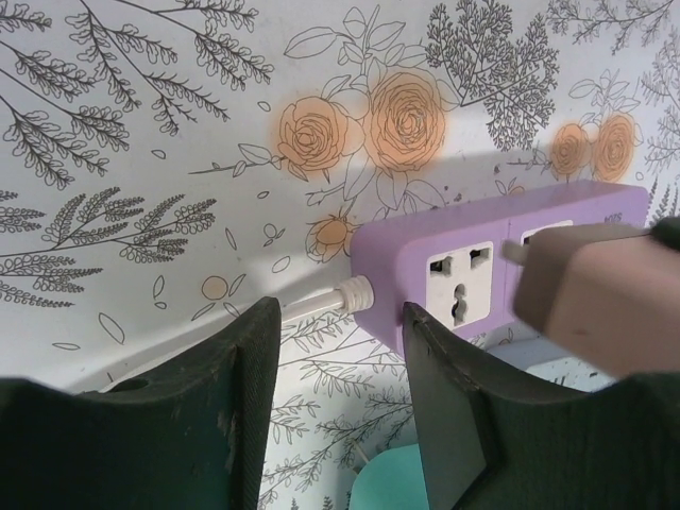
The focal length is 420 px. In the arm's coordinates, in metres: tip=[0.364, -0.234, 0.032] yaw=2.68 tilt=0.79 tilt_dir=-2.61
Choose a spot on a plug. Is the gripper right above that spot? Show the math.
Plug: pixel (595, 292)
Where the gripper would land: (323, 297)
Gap right in the image ≈ 0.020 m
Gap up in the image ≈ 0.025 m
Image right, in the arm's axes = (cos(yaw), sin(yaw)) = (cos(2.68), sin(2.68)) = (-0.895, 0.445)
Image up, in the arm's axes = (-sin(yaw), cos(yaw)) = (-0.445, -0.895)
Move = gap right · image right + gap up · image up = 0.020 · (-0.895, 0.445) + 0.025 · (-0.445, -0.895) = (-0.029, -0.013) m
Goal = tip + move = (0.364, -0.234) + (-0.029, -0.013) = (0.335, -0.247) m
Length of the move = √((-0.029)² + (-0.013)²) = 0.032 m
Lined up (within 0.02 m)? 0.032 ≥ 0.02, so no
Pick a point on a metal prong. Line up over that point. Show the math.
Metal prong: pixel (512, 252)
Where the gripper would land: (323, 297)
Gap right in the image ≈ 0.066 m
Gap up in the image ≈ 0.017 m
Image right, in the arm's axes = (cos(yaw), sin(yaw)) = (cos(2.68), sin(2.68)) = (-0.895, 0.445)
Image up, in the arm's axes = (-sin(yaw), cos(yaw)) = (-0.445, -0.895)
Move = gap right · image right + gap up · image up = 0.066 · (-0.895, 0.445) + 0.017 · (-0.445, -0.895) = (-0.067, 0.014) m
Goal = tip + move = (0.364, -0.234) + (-0.067, 0.014) = (0.297, -0.220) m
Length of the move = √((-0.067)² + 0.014²) = 0.068 m
Already lined up (within 0.02 m)? 0.068 ≥ 0.02, so no
